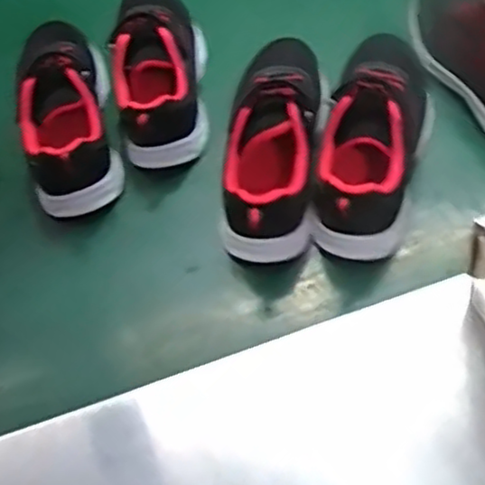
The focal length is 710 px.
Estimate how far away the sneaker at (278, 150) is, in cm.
63.6
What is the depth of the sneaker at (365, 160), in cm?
62.9
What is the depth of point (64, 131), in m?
0.65
